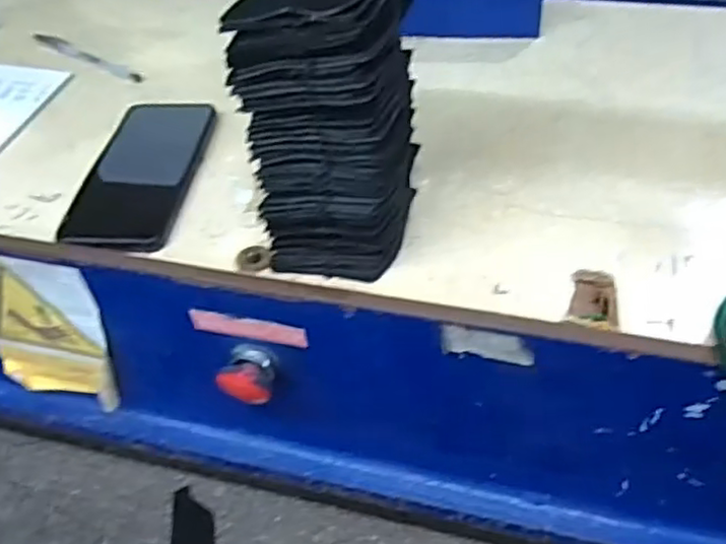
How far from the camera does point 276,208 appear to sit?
39.3 centimetres

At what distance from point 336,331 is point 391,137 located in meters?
0.127

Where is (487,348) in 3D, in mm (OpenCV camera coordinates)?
(73, 44, 396)

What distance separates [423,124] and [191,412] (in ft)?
0.970

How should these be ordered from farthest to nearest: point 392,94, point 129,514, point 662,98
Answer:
point 129,514, point 662,98, point 392,94

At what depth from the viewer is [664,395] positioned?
0.389 m

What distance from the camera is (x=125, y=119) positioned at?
1.850 ft

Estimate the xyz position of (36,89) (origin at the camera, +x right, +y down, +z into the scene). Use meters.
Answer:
(-0.290, -0.162, 0.604)

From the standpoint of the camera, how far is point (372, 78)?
0.340 m

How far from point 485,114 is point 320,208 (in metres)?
0.208

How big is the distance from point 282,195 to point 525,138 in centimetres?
21.7

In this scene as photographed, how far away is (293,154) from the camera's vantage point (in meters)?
0.369

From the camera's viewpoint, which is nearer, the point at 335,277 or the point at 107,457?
the point at 335,277

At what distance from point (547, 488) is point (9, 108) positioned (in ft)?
1.764

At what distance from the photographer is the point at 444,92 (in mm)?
547

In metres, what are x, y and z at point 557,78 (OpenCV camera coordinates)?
(0.164, -0.163, 0.562)

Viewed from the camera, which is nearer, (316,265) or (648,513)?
(316,265)

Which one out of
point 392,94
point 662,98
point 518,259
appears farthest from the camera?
point 662,98

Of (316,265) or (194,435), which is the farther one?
(194,435)

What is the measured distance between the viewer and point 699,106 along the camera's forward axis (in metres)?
0.536

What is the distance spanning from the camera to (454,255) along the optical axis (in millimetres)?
438

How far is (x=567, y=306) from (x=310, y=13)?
8.73 inches

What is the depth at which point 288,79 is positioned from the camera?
0.339 m
